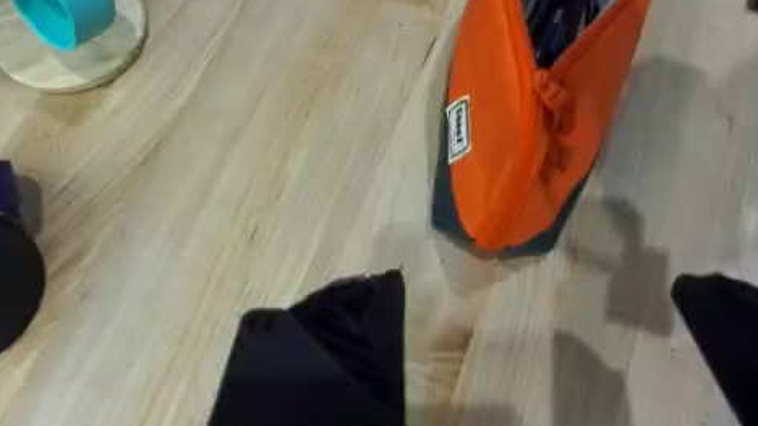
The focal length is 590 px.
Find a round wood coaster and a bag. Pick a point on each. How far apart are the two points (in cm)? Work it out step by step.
Round wood coaster: pixel (57, 72), depth ≈ 38.7 cm
Bag: pixel (528, 117), depth ≈ 28.8 cm
Offset in the image plane ≈ 29.3 cm
Depth offset = 38.7 - 28.8 = 9.9 cm
Total distance = √(offset in the image plane² + depth offset²) = √(29.3² + 9.9²) = 30.9 cm
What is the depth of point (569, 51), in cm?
30.1
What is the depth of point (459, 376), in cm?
33.6
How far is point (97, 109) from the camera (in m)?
0.39
